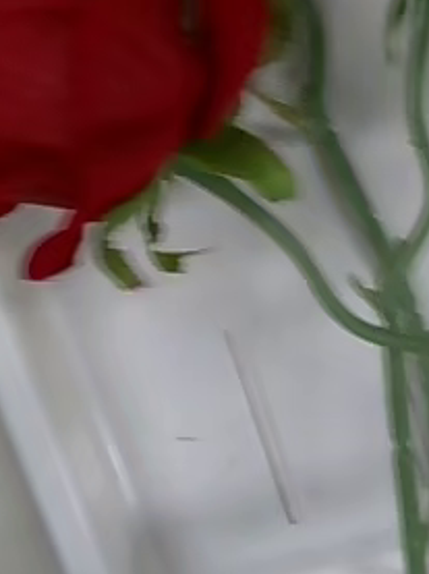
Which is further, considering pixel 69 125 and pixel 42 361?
pixel 42 361

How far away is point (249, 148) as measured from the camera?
19.1cm

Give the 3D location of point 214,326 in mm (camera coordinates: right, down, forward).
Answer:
(0, 12, 266)

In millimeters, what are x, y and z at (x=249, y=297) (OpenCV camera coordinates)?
(11, 3, 262)

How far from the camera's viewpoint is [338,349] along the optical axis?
0.879ft

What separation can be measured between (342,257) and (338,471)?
2.92 inches

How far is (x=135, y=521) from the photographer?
288 mm

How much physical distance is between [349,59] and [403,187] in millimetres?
43

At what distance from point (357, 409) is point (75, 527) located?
9.5 cm

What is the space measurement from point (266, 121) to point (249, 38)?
2.69 inches

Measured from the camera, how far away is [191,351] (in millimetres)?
269

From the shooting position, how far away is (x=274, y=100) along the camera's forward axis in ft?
0.769

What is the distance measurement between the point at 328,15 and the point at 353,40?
1.1 cm

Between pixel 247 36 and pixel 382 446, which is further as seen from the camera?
pixel 382 446

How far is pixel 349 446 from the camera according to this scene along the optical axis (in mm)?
280

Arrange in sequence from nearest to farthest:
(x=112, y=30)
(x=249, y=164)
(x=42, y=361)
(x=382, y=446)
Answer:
(x=112, y=30)
(x=249, y=164)
(x=42, y=361)
(x=382, y=446)

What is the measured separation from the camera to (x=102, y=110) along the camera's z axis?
0.562ft

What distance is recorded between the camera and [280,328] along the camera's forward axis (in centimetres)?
26.6

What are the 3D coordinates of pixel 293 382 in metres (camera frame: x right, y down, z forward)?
(0.025, 0.030, 0.272)

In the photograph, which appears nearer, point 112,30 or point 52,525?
point 112,30

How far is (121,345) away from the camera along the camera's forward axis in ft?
0.882

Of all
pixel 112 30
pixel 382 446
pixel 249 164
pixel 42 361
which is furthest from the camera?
pixel 382 446

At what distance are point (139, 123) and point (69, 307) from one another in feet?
0.343
